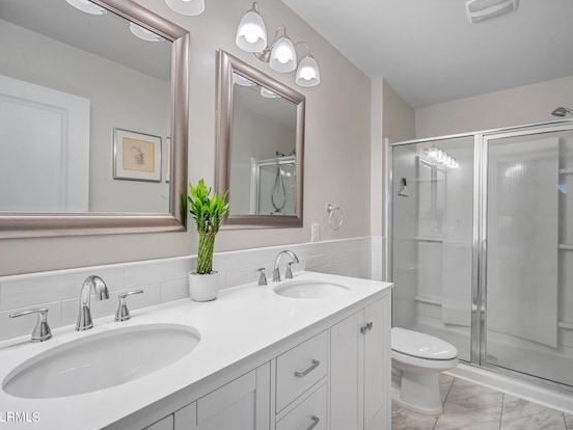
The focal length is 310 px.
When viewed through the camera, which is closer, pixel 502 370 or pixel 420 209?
pixel 502 370

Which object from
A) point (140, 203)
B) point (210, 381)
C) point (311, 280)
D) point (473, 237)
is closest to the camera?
point (210, 381)

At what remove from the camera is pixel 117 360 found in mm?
863

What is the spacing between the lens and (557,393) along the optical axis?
6.45 feet

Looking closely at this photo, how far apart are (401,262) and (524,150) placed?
125cm

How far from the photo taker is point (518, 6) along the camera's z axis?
5.69 feet

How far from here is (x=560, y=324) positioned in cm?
219

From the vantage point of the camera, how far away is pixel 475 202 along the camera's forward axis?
7.75 feet

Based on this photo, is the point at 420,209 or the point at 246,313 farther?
the point at 420,209

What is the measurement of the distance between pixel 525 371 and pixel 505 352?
0.51 feet

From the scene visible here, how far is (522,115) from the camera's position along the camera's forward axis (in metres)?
2.79

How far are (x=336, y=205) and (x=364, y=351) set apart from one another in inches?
43.5

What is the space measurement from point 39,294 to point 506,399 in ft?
8.66

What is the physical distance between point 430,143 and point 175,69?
2167 millimetres

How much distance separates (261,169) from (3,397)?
124 cm

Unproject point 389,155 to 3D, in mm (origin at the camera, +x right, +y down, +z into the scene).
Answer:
(899, -519, 2655)

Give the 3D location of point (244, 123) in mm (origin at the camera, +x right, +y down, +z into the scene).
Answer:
(-205, -450, 1503)

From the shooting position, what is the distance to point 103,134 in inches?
39.7

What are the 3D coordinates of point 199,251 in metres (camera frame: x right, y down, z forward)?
(-0.33, 0.14, 1.18)

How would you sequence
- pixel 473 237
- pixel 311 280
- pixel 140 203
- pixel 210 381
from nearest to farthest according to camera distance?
pixel 210 381, pixel 140 203, pixel 311 280, pixel 473 237

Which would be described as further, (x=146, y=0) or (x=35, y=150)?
(x=146, y=0)

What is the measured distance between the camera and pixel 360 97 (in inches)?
98.9

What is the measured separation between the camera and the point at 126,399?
551 millimetres
